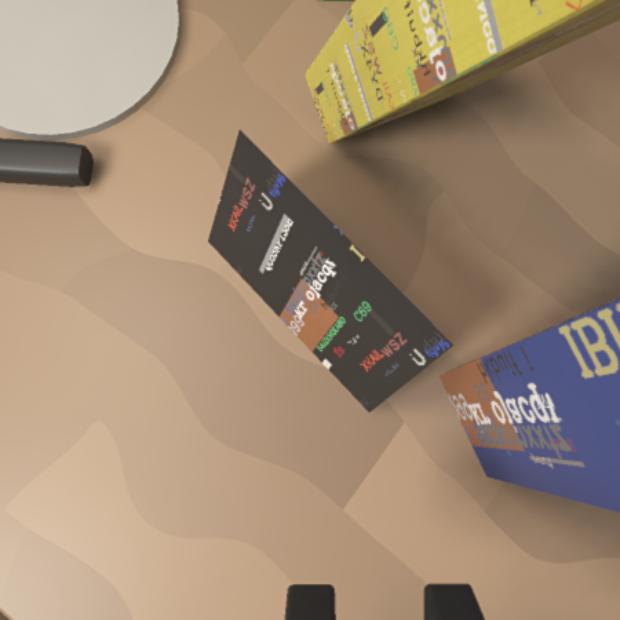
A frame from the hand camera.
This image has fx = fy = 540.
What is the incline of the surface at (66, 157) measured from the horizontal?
4 deg

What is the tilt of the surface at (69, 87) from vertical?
90 deg

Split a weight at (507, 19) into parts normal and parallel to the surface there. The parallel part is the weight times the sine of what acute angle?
90 deg

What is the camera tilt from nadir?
13 deg

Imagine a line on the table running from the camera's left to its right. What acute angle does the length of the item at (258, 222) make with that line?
47 deg

